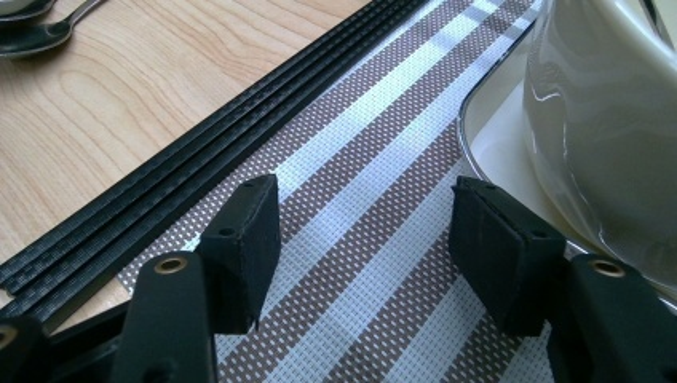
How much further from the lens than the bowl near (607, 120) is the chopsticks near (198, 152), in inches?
2.3 inches
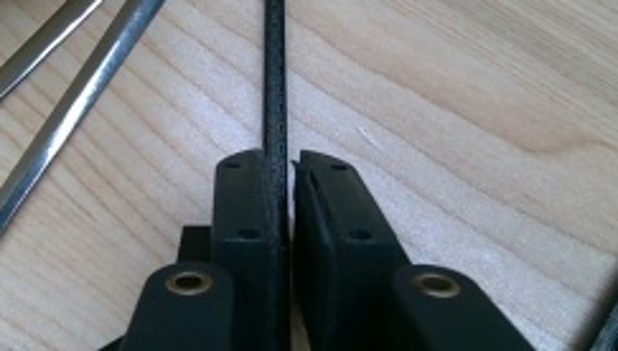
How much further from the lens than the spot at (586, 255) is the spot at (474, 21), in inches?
0.9 inches
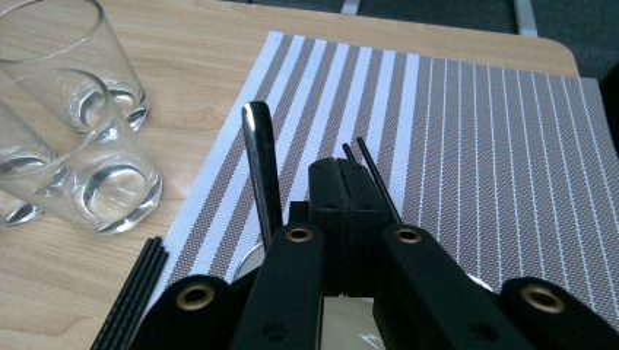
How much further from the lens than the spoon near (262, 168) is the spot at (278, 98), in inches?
7.0 inches
